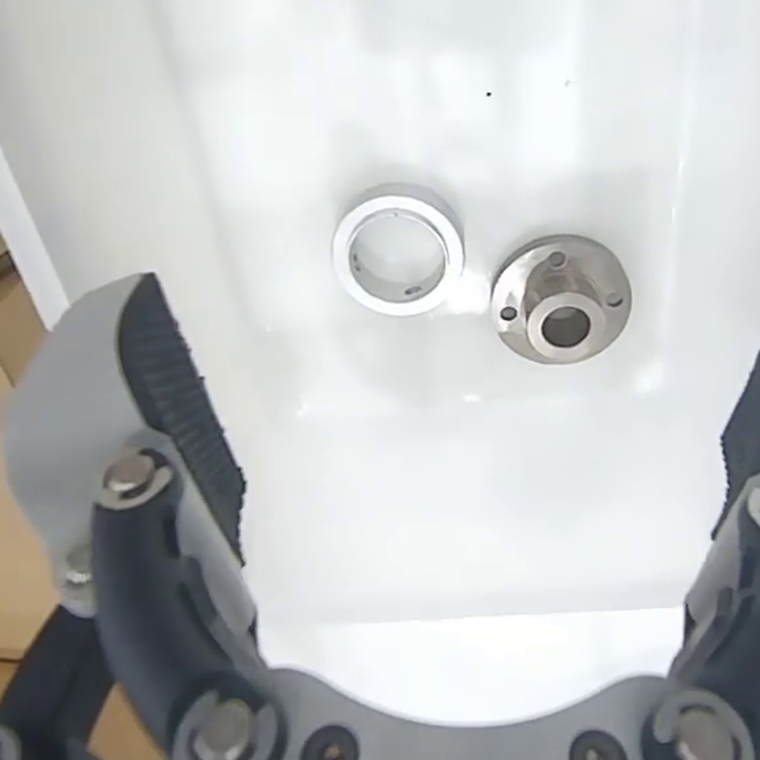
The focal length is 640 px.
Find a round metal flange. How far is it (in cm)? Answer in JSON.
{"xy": [563, 291], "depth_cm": 23.3}
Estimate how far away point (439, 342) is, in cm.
27.0
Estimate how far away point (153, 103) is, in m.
0.22
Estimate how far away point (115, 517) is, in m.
0.08
